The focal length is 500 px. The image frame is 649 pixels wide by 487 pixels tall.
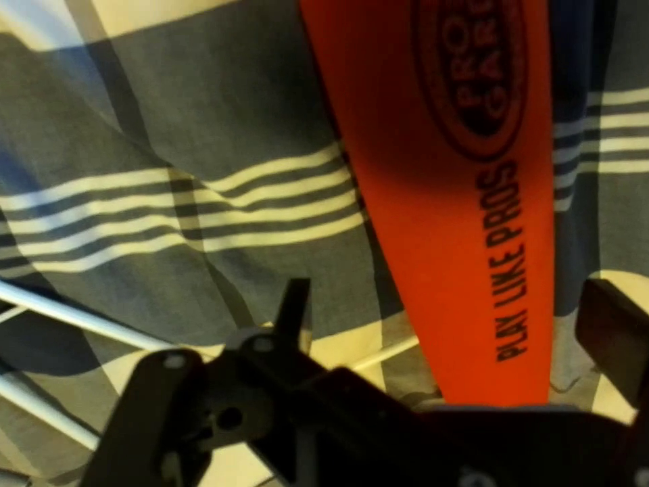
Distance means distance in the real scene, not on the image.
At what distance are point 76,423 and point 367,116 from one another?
24.1cm

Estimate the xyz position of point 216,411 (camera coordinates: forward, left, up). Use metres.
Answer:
(0.114, 0.024, -0.038)

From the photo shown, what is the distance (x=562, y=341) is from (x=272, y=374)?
222 millimetres

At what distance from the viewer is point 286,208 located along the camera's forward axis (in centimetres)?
22.0

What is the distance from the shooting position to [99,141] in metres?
0.204

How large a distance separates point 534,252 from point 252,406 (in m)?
0.147

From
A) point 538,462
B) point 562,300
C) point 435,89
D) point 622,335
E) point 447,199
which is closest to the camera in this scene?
point 538,462

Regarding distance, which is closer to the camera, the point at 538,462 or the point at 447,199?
the point at 538,462

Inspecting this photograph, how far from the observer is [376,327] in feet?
0.866

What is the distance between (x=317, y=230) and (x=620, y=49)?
14.5 centimetres

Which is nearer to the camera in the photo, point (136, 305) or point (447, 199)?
point (447, 199)

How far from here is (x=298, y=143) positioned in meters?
0.206

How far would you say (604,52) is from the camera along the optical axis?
19.6 centimetres

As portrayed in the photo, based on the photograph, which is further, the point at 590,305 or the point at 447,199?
the point at 447,199

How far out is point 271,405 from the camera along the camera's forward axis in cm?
11.0

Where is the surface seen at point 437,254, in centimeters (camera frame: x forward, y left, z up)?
(20.9, -4.8, -0.5)

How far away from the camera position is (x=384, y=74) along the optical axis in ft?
0.540

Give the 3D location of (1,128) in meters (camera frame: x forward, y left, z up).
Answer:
(0.198, 0.125, 0.045)

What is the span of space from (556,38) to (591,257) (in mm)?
125

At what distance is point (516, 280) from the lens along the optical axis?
0.713 feet

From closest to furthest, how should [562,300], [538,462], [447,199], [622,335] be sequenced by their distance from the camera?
[538,462] < [622,335] < [447,199] < [562,300]

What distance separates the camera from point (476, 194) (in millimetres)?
189

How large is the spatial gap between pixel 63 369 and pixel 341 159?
183mm
